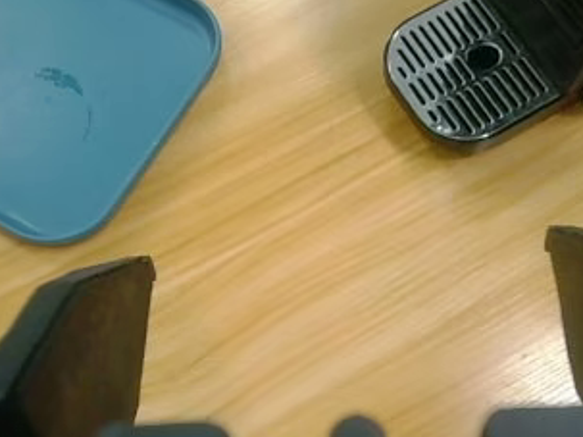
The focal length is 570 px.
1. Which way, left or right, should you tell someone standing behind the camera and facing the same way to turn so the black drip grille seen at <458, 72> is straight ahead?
right
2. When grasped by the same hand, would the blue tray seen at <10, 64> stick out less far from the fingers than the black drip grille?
no
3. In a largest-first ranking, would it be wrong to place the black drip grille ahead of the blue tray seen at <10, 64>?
yes
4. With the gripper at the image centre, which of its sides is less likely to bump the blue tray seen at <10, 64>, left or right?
right
